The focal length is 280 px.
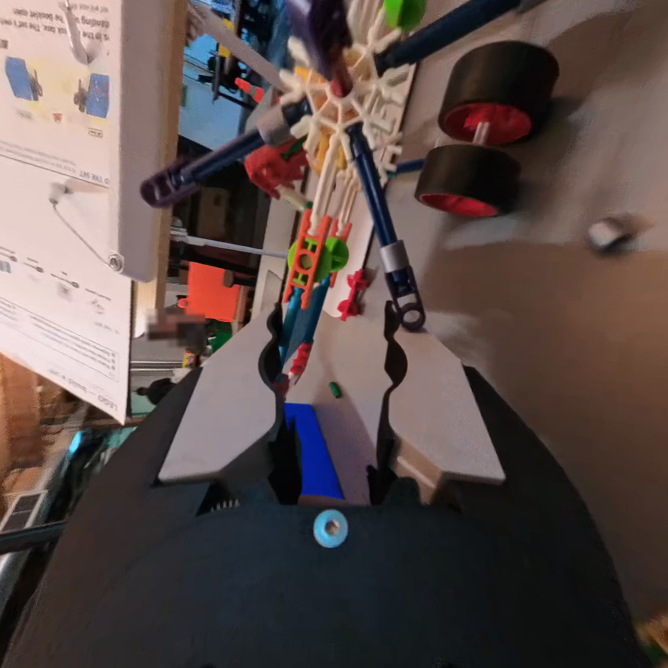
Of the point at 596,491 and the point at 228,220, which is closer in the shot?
the point at 596,491

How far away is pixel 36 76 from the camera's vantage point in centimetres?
20.2

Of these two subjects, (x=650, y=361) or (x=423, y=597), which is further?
(x=650, y=361)

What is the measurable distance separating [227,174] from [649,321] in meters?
1.398

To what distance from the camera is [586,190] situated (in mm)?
112

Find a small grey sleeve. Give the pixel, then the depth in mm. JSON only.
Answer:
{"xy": [607, 231], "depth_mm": 99}

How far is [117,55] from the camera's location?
0.155 metres

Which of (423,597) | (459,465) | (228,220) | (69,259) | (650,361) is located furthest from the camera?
(228,220)

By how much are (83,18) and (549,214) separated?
301mm

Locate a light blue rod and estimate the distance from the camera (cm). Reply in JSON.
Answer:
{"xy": [303, 325], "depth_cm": 12.2}

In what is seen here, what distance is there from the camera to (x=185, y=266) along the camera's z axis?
2864mm

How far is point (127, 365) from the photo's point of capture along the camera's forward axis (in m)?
0.245

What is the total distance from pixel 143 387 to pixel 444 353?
5121mm

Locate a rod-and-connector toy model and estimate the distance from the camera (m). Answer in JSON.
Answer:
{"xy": [340, 108], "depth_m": 0.084}

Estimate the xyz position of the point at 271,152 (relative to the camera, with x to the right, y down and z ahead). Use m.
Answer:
(-0.024, -0.068, 0.105)

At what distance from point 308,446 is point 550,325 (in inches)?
8.38

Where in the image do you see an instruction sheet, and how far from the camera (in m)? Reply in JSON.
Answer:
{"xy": [72, 144], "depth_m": 0.207}

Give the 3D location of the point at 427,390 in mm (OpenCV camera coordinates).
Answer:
(28, 17, 82)

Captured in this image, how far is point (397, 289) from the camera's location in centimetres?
10.3

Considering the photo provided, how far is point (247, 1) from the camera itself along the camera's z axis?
421.5cm

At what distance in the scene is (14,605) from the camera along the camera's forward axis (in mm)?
3828
